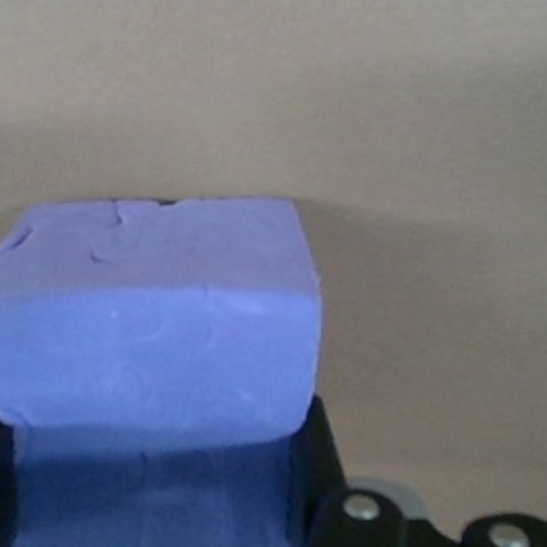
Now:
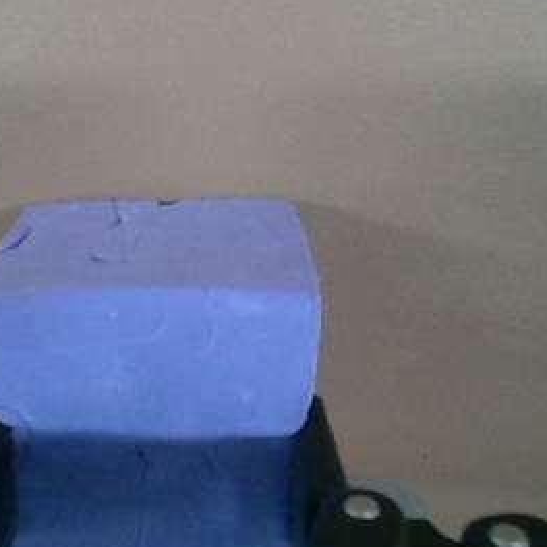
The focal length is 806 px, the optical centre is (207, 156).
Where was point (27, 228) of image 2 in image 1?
moved
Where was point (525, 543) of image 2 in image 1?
on the gripper
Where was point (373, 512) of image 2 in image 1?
on the gripper
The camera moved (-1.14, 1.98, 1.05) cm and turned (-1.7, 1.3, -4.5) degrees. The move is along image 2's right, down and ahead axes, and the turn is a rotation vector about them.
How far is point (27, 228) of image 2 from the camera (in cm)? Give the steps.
Same point in image 1: it moved, so can't triangulate
Depth by eye ≈ 15.9 cm
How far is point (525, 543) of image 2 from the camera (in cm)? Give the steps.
Same point in image 1: it moves with the camera, so can't triangulate
Depth by eye ≈ 10.4 cm
